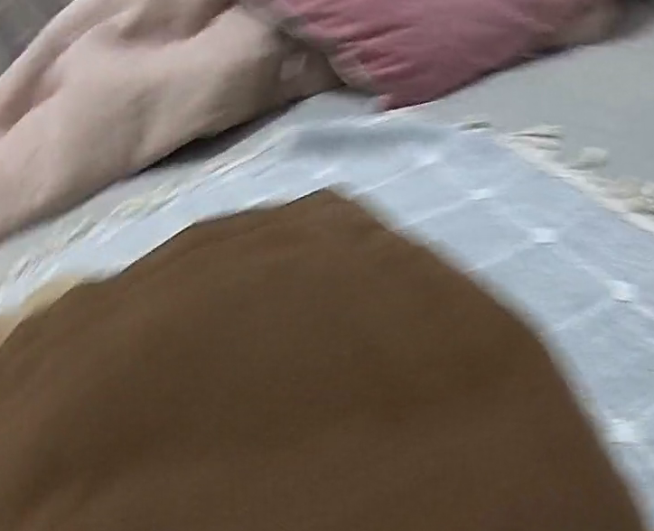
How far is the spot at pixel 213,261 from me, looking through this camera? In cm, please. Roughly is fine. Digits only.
31

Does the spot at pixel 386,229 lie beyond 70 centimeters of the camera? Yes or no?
no

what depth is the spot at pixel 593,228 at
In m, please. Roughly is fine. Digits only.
0.36

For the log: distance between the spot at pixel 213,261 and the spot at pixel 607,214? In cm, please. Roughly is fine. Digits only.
27

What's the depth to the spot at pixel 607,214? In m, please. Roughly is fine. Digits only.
0.37

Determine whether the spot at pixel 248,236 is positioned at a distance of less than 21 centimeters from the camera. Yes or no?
no

